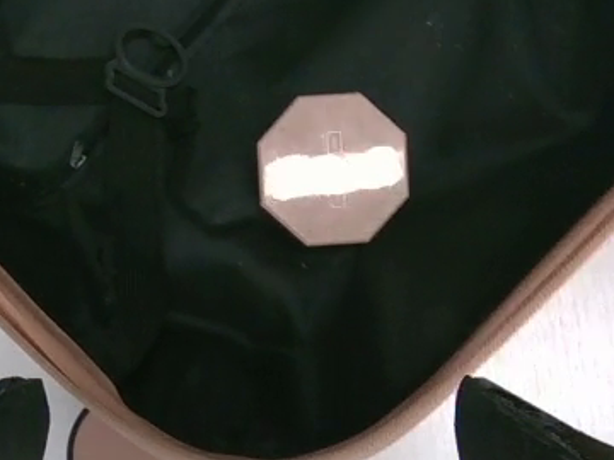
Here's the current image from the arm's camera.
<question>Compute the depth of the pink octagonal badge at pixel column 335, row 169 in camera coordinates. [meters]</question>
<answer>Its depth is about 0.322 meters.</answer>
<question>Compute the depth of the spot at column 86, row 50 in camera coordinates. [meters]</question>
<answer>Its depth is about 0.380 meters.</answer>
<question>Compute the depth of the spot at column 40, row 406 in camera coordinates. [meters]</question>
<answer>Its depth is about 0.138 meters.</answer>
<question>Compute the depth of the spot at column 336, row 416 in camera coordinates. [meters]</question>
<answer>Its depth is about 0.281 meters.</answer>
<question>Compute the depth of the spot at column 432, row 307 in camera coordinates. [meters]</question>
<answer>Its depth is about 0.318 meters.</answer>
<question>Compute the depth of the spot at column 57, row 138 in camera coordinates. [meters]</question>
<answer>Its depth is about 0.375 meters.</answer>
